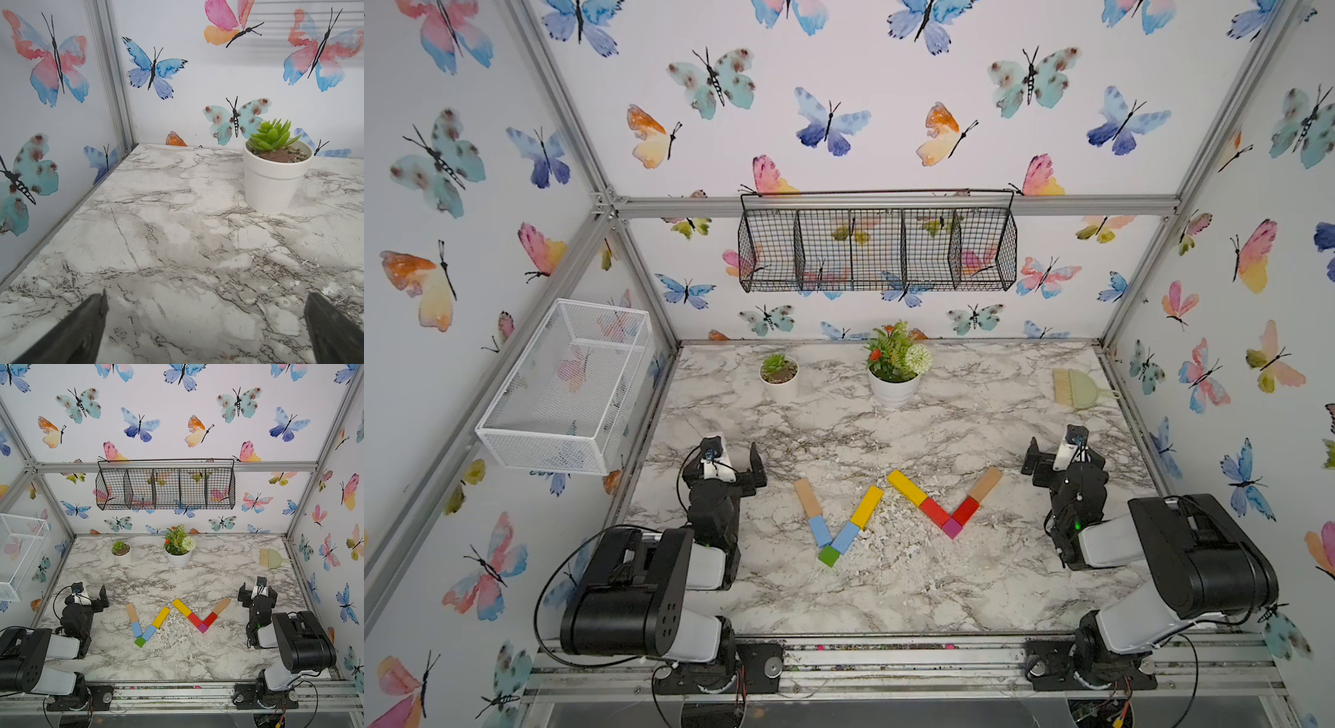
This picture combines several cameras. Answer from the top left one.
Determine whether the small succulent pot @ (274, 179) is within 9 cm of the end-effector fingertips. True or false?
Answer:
false
